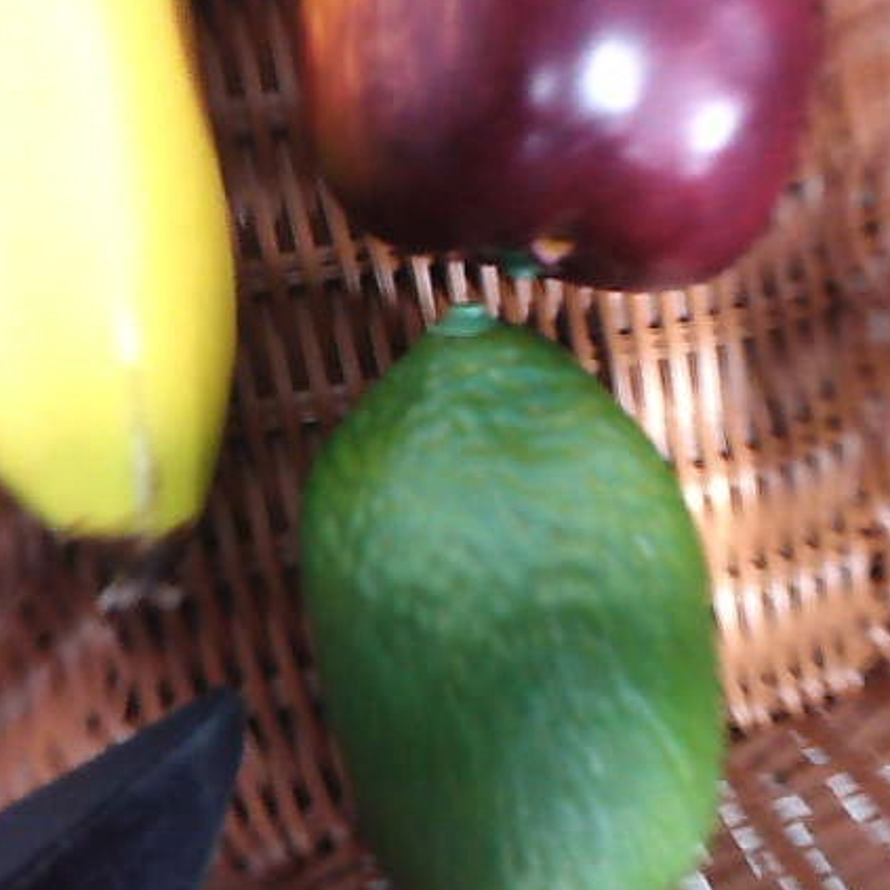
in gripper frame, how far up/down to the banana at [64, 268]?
Up: 0.055m.
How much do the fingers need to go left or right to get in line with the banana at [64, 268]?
Left: 0.060m.
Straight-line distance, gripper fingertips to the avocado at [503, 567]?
0.027m.
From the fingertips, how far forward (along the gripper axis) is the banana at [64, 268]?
0.007m.
